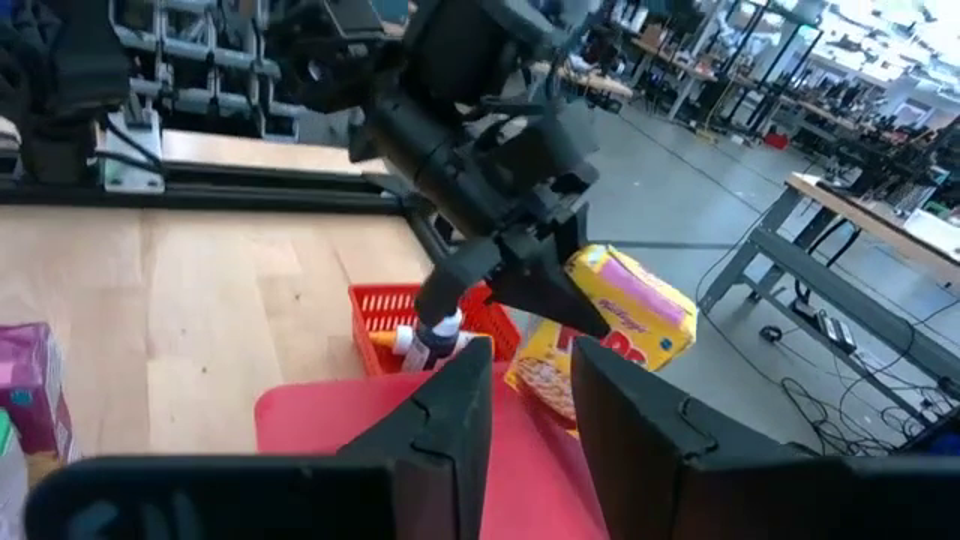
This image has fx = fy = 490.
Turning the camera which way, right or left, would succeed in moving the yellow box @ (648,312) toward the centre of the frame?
right
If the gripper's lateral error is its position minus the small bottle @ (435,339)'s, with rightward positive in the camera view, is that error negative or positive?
positive
